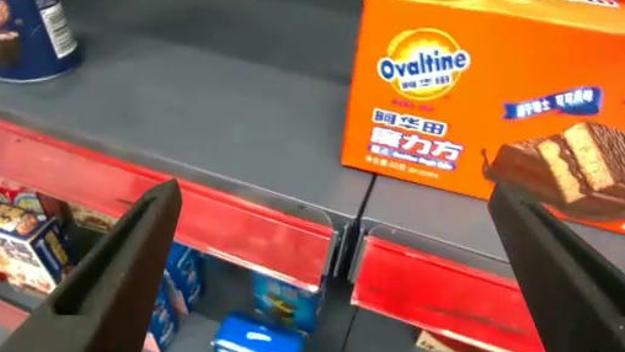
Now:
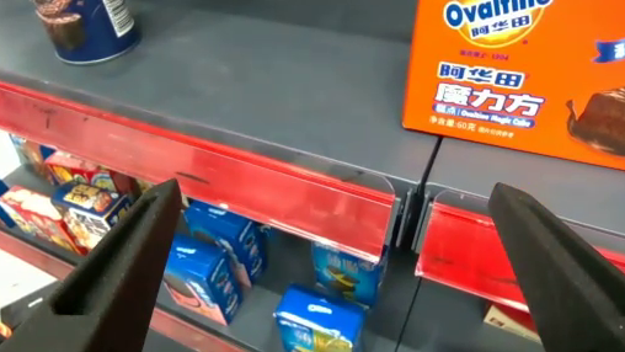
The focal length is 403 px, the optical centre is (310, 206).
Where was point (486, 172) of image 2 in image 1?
[415, 210]
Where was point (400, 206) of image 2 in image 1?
[338, 238]
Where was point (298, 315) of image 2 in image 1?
[237, 343]
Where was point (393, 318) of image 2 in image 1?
[329, 345]
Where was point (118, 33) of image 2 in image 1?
[59, 55]
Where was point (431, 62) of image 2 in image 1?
[366, 108]
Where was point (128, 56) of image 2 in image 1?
[68, 77]
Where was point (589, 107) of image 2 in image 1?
[499, 156]
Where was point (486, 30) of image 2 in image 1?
[414, 84]
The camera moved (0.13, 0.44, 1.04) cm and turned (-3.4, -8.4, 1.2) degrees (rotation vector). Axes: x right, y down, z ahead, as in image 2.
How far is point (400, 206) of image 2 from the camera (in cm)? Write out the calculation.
Same point in image 1: (338, 238)
Lens distortion: small
Without the rotation = (338, 238) rotated by (3.4, 8.4, -1.2) degrees = (399, 213)
Disparity in y = 213 - 206 = 7 px, too small to triangulate
Depth ≈ 21.4 cm
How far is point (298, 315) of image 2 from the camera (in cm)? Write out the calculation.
Same point in image 1: (237, 343)
Lens distortion: small
Without the rotation = (237, 343) rotated by (3.4, 8.4, -1.2) degrees = (300, 316)
Disparity in x = 300 - 298 = 2 px, too small to triangulate
Depth ≈ 46.6 cm
